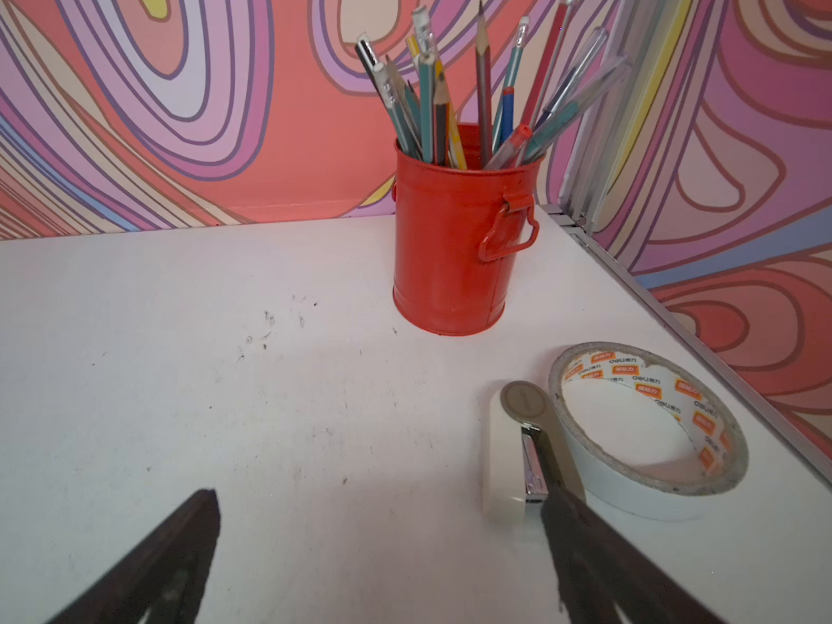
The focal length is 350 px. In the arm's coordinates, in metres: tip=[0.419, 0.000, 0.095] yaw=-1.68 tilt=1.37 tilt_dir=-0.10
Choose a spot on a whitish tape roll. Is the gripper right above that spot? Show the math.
Whitish tape roll: pixel (654, 498)
Going straight down, the gripper lands at: (376, 609)
Error right in the picture ≈ 0.128 m
Error up in the picture ≈ 0.032 m
Picture right, in the arm's axes = (cos(yaw), sin(yaw)) = (cos(-1.68), sin(-1.68)) = (-0.109, -0.994)
Picture up, in the arm's axes = (-sin(yaw), cos(yaw)) = (0.994, -0.109)
Move = error right × picture right + error up × picture up = 0.128 × (-0.109, -0.994) + 0.032 × (0.994, -0.109) = (0.018, -0.131) m
New position = tip + move = (0.419, 0.000) + (0.018, -0.131) = (0.437, -0.131) m
Distance to move = √(0.018² + (-0.131)²) = 0.132 m
Lined up (within 0.02 m)? 0.132 ≥ 0.02, so no
